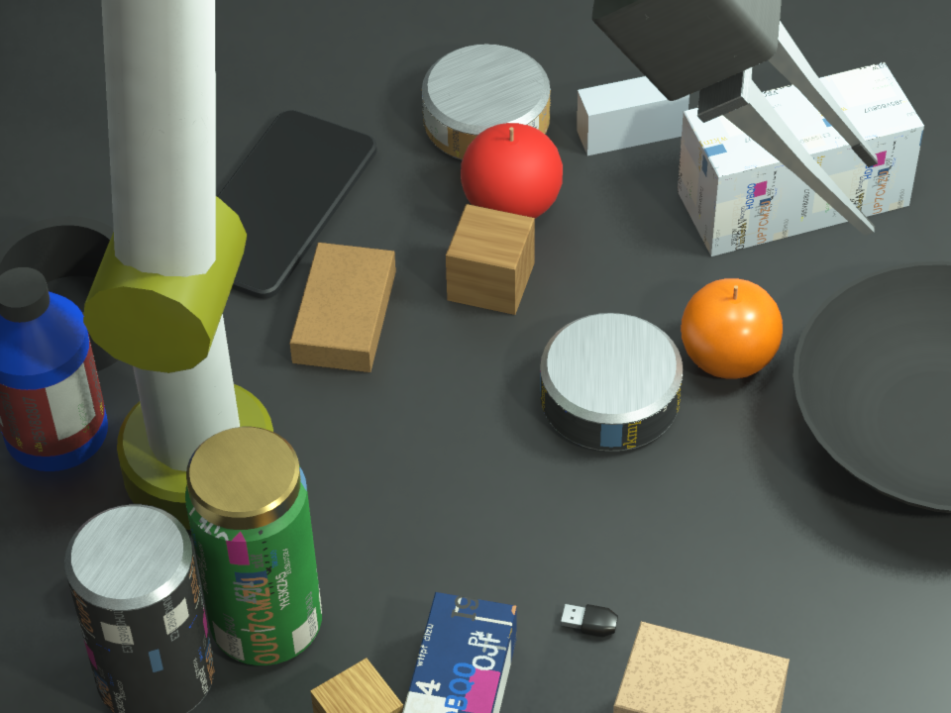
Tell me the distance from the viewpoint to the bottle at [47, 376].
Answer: 1.33 m.
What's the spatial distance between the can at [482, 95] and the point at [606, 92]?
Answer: 0.08 m.
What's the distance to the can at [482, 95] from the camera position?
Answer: 1.54 m.
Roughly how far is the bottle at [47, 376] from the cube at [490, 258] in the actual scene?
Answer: 0.28 m.
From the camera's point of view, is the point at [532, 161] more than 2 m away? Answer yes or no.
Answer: No.
